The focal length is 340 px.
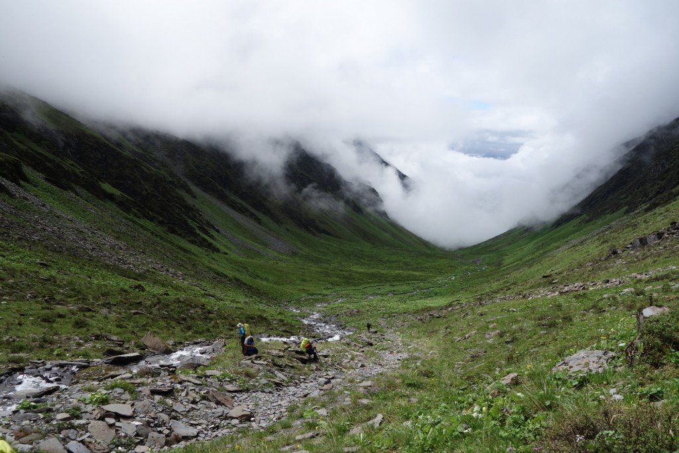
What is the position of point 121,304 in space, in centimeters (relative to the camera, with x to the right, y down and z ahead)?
(-2200, 788, 3456)

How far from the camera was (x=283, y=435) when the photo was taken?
12078 mm

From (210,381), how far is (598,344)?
18.1 meters

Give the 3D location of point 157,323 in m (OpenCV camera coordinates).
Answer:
(-16.93, 9.01, 31.92)

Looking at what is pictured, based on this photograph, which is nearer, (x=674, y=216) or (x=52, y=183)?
(x=674, y=216)

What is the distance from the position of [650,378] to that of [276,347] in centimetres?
2384

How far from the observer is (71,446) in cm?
1099

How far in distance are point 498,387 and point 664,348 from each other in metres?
4.25

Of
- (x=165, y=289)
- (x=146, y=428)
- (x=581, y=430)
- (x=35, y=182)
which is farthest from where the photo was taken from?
(x=35, y=182)

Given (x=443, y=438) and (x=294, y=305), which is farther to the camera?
(x=294, y=305)

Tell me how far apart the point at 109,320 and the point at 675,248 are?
186 ft

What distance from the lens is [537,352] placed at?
16984mm

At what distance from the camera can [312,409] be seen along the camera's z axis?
15.0m

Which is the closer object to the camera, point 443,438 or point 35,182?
point 443,438

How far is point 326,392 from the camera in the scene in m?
18.3

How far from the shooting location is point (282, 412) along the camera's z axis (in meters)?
16.2

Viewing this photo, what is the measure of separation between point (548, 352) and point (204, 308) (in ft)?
121

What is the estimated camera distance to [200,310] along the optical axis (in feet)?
133

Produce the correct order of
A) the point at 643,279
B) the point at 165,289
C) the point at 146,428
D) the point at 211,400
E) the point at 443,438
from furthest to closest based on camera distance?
the point at 165,289 > the point at 643,279 > the point at 211,400 > the point at 146,428 > the point at 443,438

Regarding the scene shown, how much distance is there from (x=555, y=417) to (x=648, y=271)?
34678mm

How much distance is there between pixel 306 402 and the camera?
1700cm

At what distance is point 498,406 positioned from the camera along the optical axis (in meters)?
8.76

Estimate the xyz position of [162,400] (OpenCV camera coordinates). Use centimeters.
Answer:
(-789, 776, 1527)
